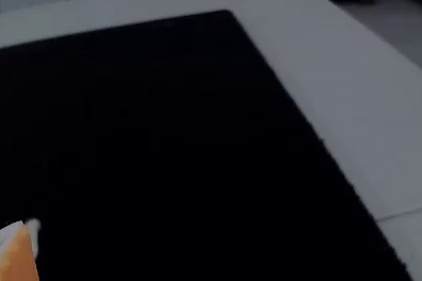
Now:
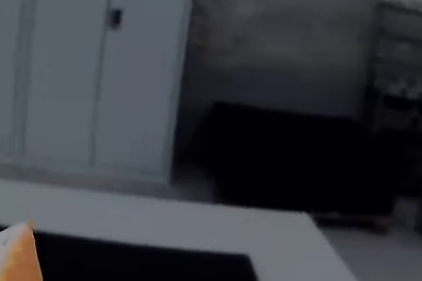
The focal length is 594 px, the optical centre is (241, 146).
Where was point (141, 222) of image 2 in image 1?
[115, 9]
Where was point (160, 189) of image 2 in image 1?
hidden
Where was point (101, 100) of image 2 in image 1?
out of view
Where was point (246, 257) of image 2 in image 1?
[229, 12]
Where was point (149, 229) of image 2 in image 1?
[125, 12]
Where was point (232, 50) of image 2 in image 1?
out of view
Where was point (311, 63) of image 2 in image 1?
out of view
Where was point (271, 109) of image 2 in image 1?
out of view
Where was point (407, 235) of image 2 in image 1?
[397, 2]
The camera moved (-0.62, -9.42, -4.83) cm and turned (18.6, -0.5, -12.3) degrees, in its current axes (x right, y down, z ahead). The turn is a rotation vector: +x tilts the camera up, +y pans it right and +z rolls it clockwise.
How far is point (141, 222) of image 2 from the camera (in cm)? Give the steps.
In image 1: (115, 9)
Lens distortion: too large to triangulate
Estimated depth ≈ 107.3 cm
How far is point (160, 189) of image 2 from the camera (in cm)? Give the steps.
In image 1: hidden, so can't triangulate
Estimated depth ≈ 369.0 cm
